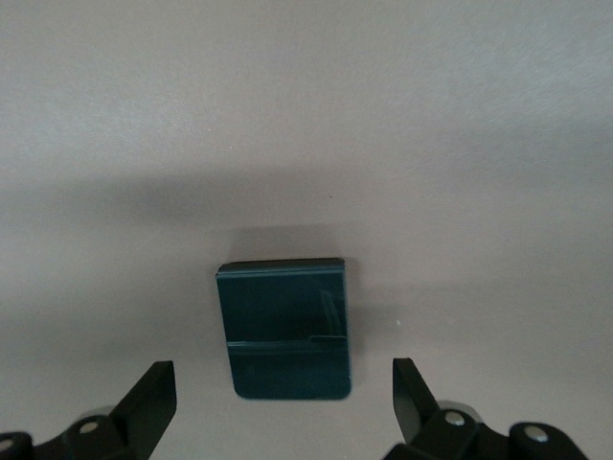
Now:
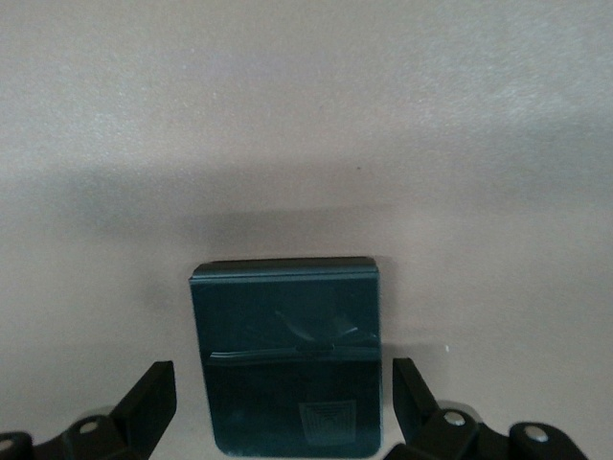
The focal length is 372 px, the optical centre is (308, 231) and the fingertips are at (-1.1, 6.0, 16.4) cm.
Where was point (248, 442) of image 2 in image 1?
[258, 389]
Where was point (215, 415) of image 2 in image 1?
[234, 370]
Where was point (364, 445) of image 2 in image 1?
[338, 389]
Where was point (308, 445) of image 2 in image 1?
[300, 391]
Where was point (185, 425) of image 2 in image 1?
[212, 383]
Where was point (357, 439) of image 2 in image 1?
[334, 386]
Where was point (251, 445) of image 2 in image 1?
[260, 391]
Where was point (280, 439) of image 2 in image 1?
[280, 387]
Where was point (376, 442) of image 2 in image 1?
[347, 387]
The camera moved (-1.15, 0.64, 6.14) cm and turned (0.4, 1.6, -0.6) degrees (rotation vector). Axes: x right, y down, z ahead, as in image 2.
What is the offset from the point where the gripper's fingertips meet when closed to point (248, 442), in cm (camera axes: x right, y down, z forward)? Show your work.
Match in image 1: (258, 389)
Lens distortion: small
Corrected for the turn = (258, 389) rotated by (-0.4, -1.6, 0.6) degrees = (246, 392)
Parallax in y = 392 − 442 = -50 px
Pixels from centre = 392 − 231 = 161 px
Depth = (focal length × move down − pixels from centre × move ahead) / parallax = (372 × 0.64 − 161 × 6.14) / (-50) = (238.08 − 988.54) / (-50) = -750.46 / (-50) = 15.0 cm
Right of the camera = (x − centre x) × depth / focal length = (248 − 308) × 15.0 / 372 = -2.4 cm
Down from the camera = (y − centre y) × depth / focal length = (442 − 231) × 15.0 / 372 = 8.5 cm
From the fingertips = (right, down, depth) − fingertips = (-2.4, 8.5, 15.0) − (-1.1, 6.0, 16.4) = (-1.3, 2.5, -1.4) cm
Between the fingers? no
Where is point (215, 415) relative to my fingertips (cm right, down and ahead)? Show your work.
Match in image 1: (234, 370)
Lens distortion: small
Corrected for the turn = (234, 370) rotated by (-0.4, -1.6, 0.6) degrees = (221, 373)
Parallax in y = 373 − 415 = -42 px
Pixels from centre = 373 − 231 = 142 px
Depth = (focal length × move down − pixels from centre × move ahead) / parallax = (372 × 0.64 − 142 × 6.14) / (-42) = (238.08 − 871.88) / (-42) = -633.8 / (-42) = 15.1 cm
Right of the camera = (x − centre x) × depth / focal length = (215 − 308) × 15.1 / 372 = -3.8 cm
Down from the camera = (y − centre y) × depth / focal length = (415 − 231) × 15.1 / 372 = 7.5 cm
From the fingertips = (right, down, depth) − fingertips = (-3.8, 7.5, 15.1) − (-1.1, 6.0, 16.4) = (-2.7, 1.5, -1.3) cm
Between the fingers? maybe
